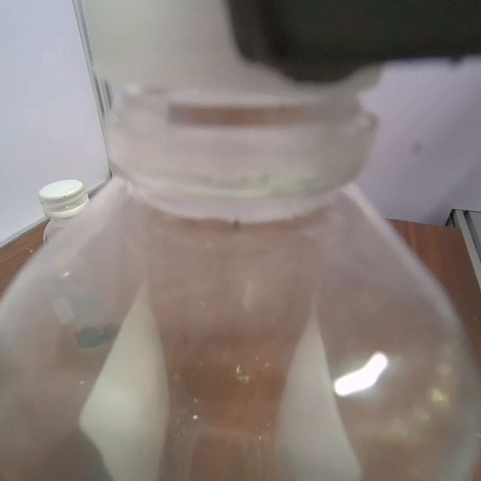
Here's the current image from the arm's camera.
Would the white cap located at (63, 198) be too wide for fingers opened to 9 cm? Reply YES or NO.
NO
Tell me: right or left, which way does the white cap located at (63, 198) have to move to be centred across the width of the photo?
right
